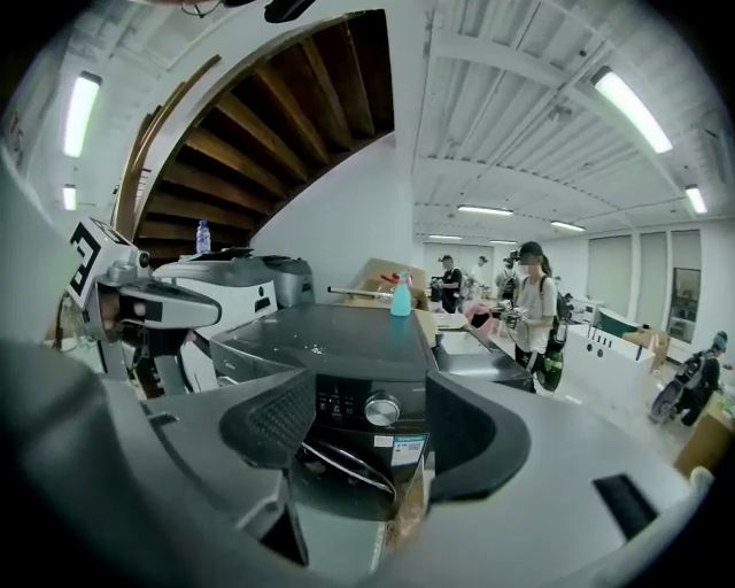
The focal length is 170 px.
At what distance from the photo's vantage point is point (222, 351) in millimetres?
361

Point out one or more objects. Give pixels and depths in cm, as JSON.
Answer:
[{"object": "blue spray bottle", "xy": [401, 298], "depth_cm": 69.3}, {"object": "round silver dial", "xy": [381, 410], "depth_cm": 27.4}]

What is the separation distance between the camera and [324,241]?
1773 mm

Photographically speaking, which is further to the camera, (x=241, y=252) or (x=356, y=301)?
(x=356, y=301)

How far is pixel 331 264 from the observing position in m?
1.81

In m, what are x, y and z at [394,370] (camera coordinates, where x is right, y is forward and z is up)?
(0.052, 0.317, -0.158)

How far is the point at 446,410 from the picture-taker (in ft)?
0.22

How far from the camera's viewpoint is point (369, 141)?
1474mm

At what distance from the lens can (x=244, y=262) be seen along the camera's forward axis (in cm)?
70.5

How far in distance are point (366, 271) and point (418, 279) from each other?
0.51 m

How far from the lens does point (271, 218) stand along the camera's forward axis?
174.1 centimetres

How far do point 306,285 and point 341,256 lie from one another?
0.52 meters

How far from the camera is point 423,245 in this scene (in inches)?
225.18

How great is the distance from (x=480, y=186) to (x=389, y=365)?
3612 millimetres

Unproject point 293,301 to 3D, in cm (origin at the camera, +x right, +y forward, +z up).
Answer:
(-58.3, 131.1, -10.0)

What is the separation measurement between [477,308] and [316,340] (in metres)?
2.58

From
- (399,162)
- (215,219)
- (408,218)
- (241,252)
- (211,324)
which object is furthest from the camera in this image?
(408,218)

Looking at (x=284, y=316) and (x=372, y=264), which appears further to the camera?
(x=372, y=264)
